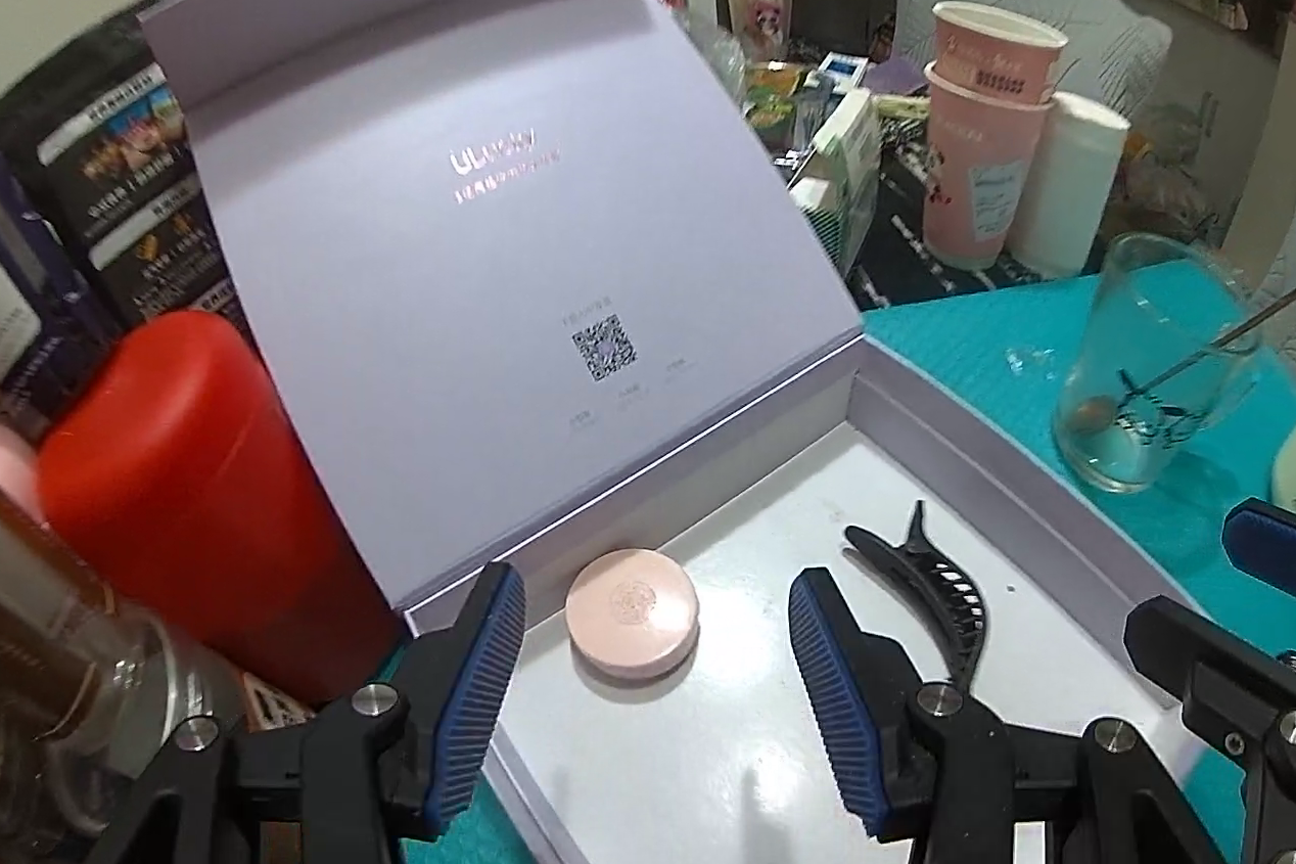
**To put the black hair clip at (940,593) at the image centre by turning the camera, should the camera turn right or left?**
Right.

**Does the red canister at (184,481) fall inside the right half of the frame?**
No.

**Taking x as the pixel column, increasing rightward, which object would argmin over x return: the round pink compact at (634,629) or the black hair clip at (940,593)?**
The round pink compact.

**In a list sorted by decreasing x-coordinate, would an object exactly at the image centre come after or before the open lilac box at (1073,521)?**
After.

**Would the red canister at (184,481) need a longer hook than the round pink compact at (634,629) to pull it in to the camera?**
No.

